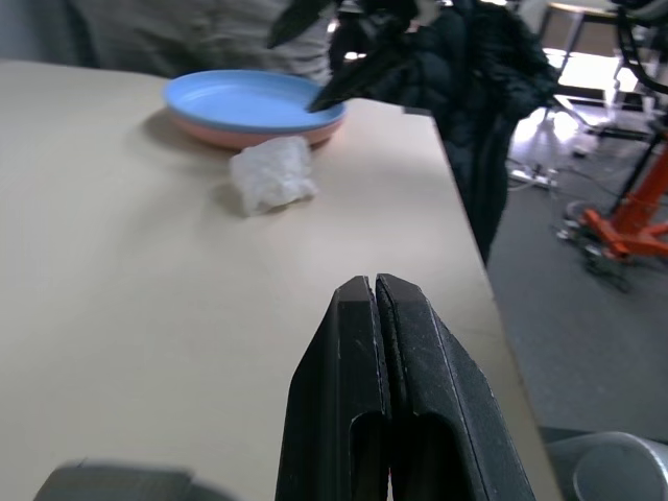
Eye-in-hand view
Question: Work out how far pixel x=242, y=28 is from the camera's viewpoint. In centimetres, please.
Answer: 59

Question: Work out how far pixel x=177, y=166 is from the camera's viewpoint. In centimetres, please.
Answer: 35

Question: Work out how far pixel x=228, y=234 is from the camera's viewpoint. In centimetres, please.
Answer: 28

